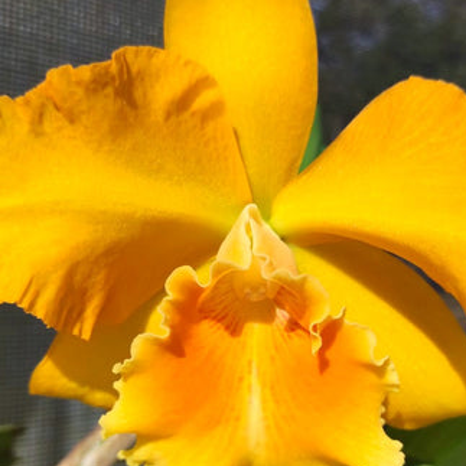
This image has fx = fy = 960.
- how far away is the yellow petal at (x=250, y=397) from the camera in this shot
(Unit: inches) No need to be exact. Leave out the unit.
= 8
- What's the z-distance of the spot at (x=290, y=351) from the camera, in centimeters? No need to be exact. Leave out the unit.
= 21
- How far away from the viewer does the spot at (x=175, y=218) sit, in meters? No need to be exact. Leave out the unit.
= 0.20
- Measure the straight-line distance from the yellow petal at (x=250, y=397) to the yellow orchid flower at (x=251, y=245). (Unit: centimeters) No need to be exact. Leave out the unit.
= 3
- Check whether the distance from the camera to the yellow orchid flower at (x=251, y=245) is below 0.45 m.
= Yes
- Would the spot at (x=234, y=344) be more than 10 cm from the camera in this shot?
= Yes
